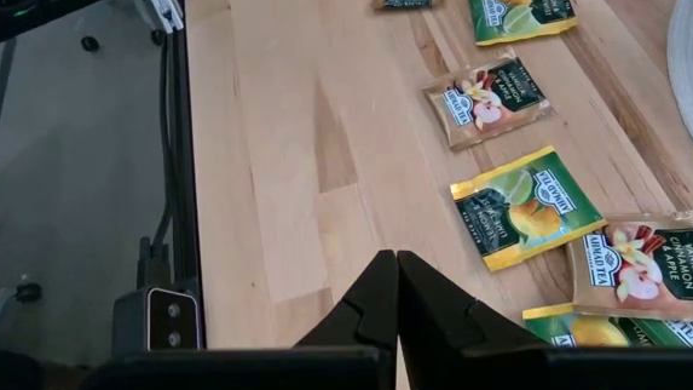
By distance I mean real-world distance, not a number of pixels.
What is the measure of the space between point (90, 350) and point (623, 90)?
5.179 ft

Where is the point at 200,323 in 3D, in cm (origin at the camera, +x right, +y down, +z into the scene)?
(-10.1, 8.9, 27.2)

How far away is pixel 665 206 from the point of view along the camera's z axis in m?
0.229

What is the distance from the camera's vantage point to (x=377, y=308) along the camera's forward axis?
69mm

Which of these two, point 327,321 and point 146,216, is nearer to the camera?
point 327,321

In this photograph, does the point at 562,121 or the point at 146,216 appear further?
the point at 146,216

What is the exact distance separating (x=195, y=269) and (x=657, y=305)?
29.8cm

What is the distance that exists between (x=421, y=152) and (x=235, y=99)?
18.1cm

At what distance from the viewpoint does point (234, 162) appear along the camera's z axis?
1.089 ft

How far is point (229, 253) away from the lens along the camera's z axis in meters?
0.298

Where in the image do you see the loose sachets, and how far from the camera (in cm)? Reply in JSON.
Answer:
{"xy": [488, 102], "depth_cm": 28.5}

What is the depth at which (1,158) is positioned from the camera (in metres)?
1.823

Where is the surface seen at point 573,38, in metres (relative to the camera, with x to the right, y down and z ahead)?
(0.176, -0.121, 0.293)

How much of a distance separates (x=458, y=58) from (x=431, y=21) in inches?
1.95

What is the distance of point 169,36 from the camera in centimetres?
42.3

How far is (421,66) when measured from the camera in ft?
1.052

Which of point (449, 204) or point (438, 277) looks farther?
point (449, 204)

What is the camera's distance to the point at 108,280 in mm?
1390
